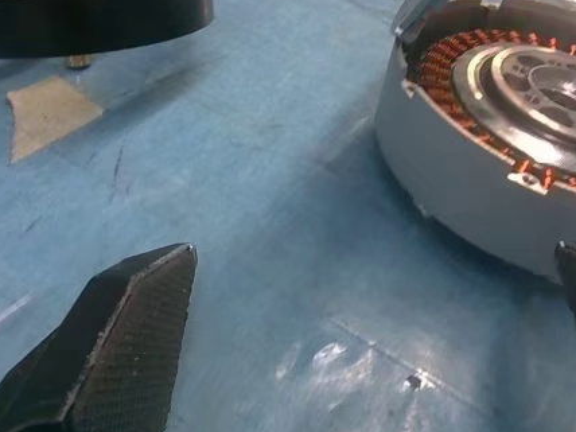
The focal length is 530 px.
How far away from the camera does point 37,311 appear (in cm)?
10.4

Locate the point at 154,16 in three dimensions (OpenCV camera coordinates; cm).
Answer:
(-3.2, -4.8, 13.0)

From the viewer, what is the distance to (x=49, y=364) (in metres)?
0.065

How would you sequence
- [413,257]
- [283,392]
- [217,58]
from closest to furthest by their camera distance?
[283,392], [413,257], [217,58]

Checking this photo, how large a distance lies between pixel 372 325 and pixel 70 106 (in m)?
0.101

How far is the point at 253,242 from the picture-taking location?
0.122 meters

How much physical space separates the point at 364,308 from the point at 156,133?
7.3 cm

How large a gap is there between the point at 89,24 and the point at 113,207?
0.042m

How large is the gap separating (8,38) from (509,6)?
0.137 meters

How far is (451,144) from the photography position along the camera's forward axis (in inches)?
4.35

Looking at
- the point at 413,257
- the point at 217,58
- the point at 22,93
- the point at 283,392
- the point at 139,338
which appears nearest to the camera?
the point at 139,338

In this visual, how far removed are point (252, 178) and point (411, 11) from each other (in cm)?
5.5

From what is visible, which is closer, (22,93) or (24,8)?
(24,8)

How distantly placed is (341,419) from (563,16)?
13.6cm

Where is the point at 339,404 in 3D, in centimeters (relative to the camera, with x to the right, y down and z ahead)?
(1.0, 3.5, 9.8)

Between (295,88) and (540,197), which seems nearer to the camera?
(540,197)

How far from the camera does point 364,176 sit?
14.2 centimetres

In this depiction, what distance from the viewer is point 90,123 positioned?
0.144m

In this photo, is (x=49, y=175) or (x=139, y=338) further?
(x=49, y=175)

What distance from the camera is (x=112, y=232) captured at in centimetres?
12.0

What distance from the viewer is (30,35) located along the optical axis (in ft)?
0.392

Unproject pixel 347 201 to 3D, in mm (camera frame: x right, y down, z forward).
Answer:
(16, -4, 135)

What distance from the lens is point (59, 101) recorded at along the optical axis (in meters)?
0.149
